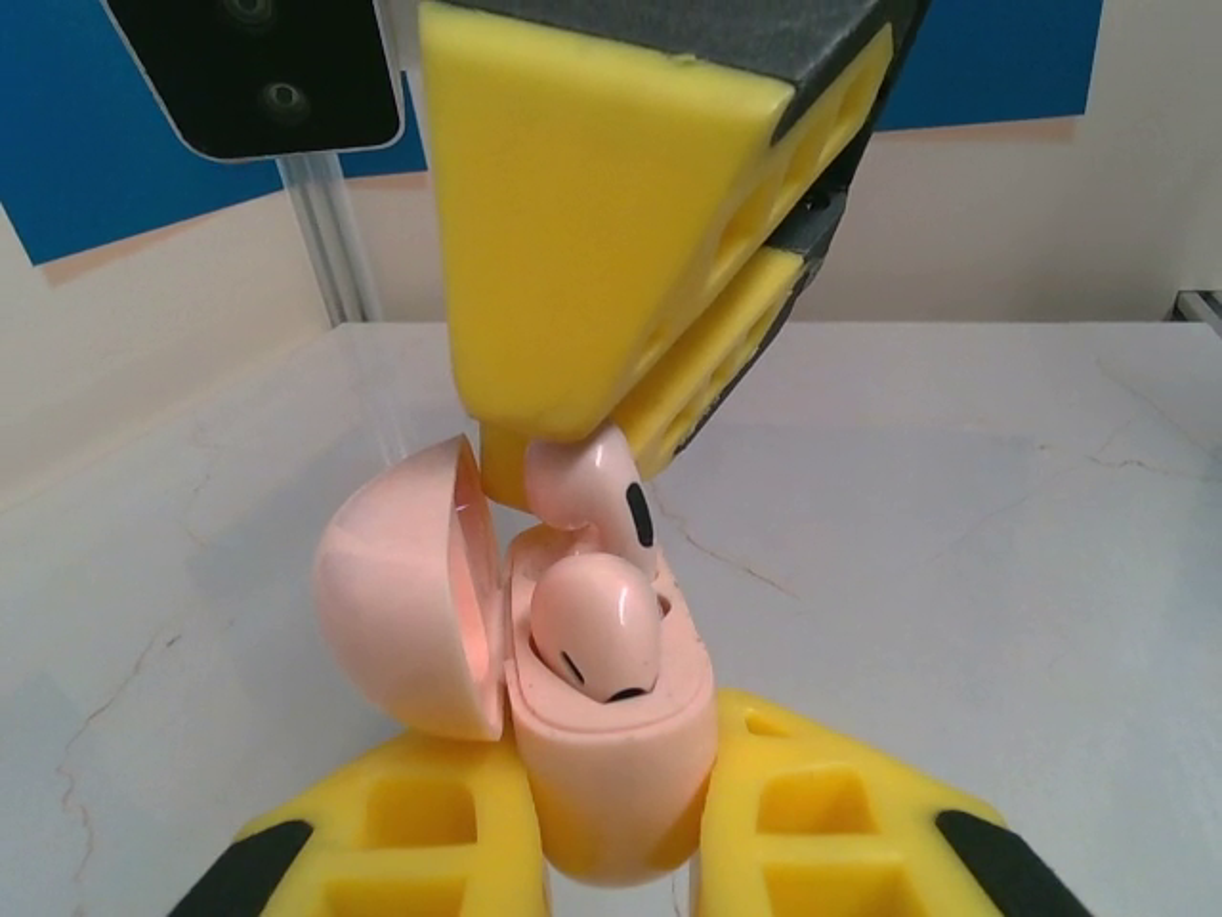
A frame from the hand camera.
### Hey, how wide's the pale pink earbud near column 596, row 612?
To fit around the pale pink earbud near column 596, row 612, the fingers should spread 13 millimeters.

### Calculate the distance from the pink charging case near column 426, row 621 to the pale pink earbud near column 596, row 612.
The real-world distance between the pink charging case near column 426, row 621 and the pale pink earbud near column 596, row 612 is approximately 16 millimeters.

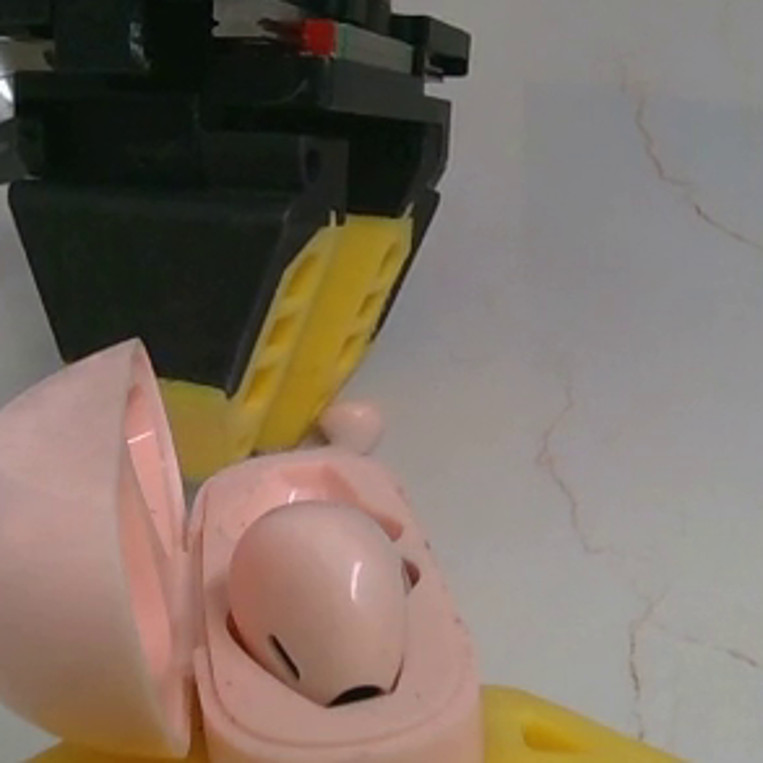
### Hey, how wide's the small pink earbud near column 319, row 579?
To fit around the small pink earbud near column 319, row 579, the fingers should spread 13 millimeters.

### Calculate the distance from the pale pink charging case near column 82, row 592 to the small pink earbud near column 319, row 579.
The real-world distance between the pale pink charging case near column 82, row 592 and the small pink earbud near column 319, row 579 is approximately 16 millimeters.

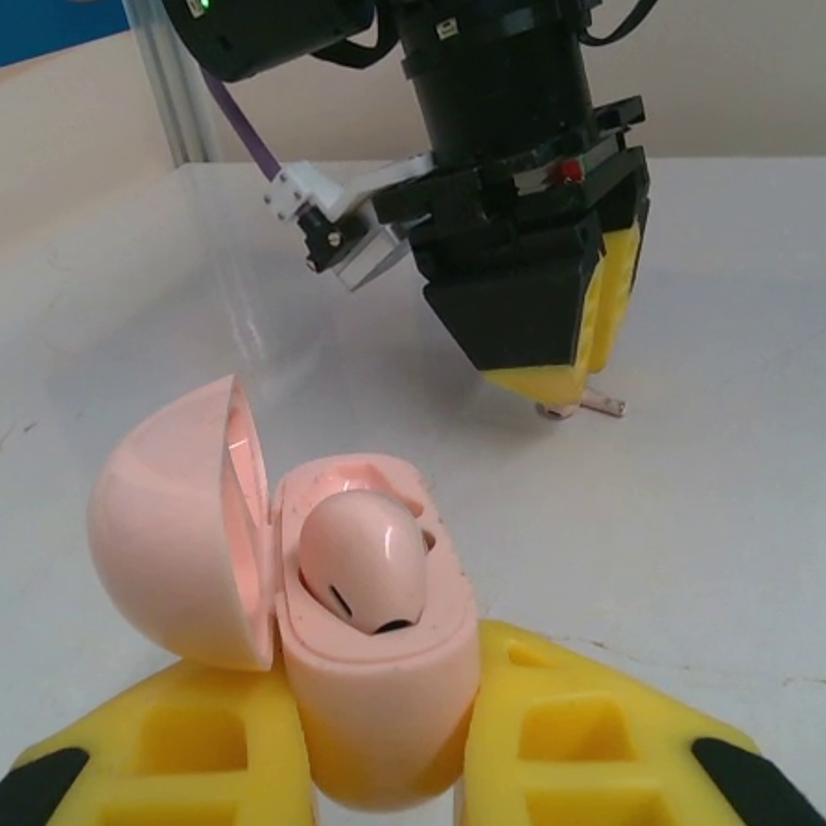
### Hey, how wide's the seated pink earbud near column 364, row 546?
To fit around the seated pink earbud near column 364, row 546, the fingers should spread 13 millimeters.

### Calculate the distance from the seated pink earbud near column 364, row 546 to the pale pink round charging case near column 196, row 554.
The real-world distance between the seated pink earbud near column 364, row 546 and the pale pink round charging case near column 196, row 554 is approximately 16 millimeters.

